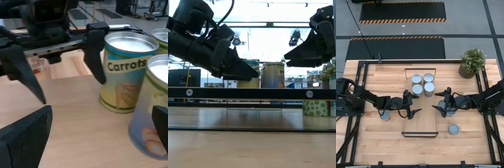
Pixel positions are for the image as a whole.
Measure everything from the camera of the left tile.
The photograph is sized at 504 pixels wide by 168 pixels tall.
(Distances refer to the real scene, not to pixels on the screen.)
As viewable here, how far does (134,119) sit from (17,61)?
156 mm

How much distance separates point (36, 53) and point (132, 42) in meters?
0.137

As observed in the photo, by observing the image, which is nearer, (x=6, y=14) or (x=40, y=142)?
(x=40, y=142)

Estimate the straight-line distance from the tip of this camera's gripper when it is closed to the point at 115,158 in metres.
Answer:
0.094

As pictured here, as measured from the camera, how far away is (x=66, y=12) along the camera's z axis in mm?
215

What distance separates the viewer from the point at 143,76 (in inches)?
7.23

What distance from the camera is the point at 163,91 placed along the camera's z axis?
116 millimetres

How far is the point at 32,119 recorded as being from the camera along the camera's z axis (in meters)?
0.081

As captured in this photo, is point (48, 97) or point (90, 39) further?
point (48, 97)

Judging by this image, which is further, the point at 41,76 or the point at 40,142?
the point at 41,76

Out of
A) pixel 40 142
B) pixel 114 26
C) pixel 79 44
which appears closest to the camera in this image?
pixel 40 142

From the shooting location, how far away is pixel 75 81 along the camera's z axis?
0.293m

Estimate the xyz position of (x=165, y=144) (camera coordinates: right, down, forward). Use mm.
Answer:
(50, 37, 89)

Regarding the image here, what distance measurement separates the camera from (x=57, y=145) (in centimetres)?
18.4

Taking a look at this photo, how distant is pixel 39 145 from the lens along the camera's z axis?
0.085 metres

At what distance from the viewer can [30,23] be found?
0.217 m

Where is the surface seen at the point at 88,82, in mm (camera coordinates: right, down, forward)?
(9, -3, 292)

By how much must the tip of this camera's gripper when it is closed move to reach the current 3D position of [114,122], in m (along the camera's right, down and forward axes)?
(0.028, 0.035, 0.106)

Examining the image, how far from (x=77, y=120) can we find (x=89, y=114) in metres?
0.020

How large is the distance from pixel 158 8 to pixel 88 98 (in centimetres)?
433.0

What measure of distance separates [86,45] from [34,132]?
179mm

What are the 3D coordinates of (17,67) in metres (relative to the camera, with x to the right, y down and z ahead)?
(-0.083, -0.020, 0.192)

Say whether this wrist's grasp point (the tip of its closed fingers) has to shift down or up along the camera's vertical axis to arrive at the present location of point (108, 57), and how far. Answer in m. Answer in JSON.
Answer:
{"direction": "up", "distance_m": 0.054}

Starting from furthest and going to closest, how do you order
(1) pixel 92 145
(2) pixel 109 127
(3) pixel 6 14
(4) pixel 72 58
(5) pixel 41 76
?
1. (3) pixel 6 14
2. (4) pixel 72 58
3. (5) pixel 41 76
4. (2) pixel 109 127
5. (1) pixel 92 145

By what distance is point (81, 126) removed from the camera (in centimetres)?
20.8

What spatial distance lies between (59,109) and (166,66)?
0.160 metres

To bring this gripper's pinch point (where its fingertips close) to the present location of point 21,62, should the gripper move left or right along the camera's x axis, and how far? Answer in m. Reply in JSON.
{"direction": "left", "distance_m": 0.094}
